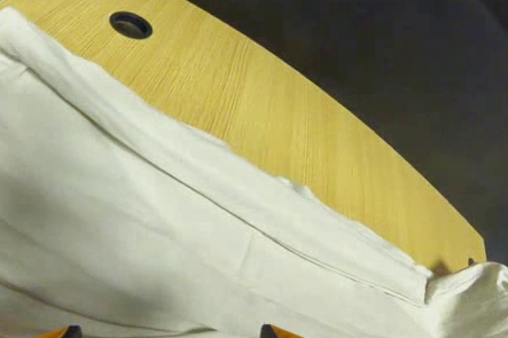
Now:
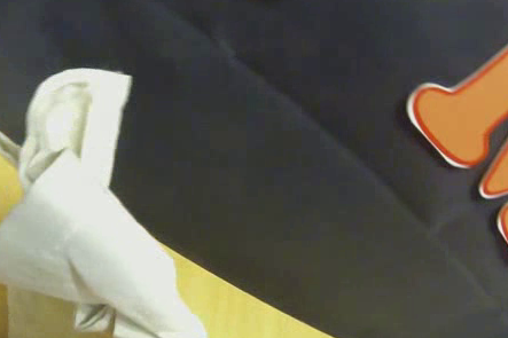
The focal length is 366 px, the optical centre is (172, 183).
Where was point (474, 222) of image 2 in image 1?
out of view
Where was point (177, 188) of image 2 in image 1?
[344, 33]
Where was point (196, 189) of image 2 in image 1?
[363, 35]
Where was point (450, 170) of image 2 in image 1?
out of view
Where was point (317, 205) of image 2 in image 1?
[462, 60]
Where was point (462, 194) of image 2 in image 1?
out of view
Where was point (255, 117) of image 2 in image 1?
out of view
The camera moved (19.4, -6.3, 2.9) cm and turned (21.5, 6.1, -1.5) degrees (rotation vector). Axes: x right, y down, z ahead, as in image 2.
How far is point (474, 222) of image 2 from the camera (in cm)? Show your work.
Match in image 1: out of view, so can't triangulate
Estimated depth ~ 35.9 cm
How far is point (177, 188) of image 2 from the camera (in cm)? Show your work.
Match in image 1: (344, 33)
Lens distortion: too large to triangulate
Estimated depth ~ 50.2 cm
